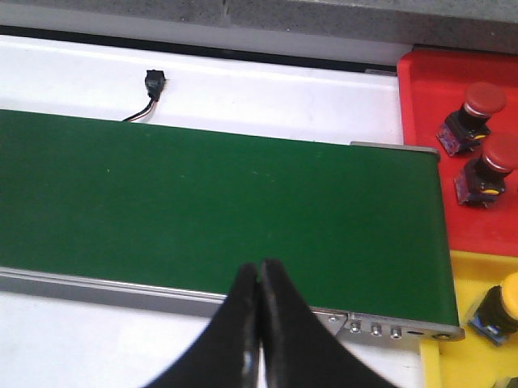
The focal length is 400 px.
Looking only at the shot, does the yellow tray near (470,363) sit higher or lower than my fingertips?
Lower.
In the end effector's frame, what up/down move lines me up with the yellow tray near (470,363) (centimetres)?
Down 17.8 cm.
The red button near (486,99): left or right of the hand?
Right.
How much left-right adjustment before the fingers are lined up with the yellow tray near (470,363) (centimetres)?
Right 16.9 cm.
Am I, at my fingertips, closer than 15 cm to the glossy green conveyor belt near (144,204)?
No.
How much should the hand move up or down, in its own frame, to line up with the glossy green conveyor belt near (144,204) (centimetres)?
Down 5.8 cm.
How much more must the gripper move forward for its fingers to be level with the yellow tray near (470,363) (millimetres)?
156 mm.
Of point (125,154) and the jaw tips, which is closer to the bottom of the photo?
The jaw tips.
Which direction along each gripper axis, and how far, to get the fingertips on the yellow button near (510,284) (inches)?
Right 6.9 in / down 3.8 in / forward 5.7 in.
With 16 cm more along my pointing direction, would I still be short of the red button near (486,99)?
Yes.
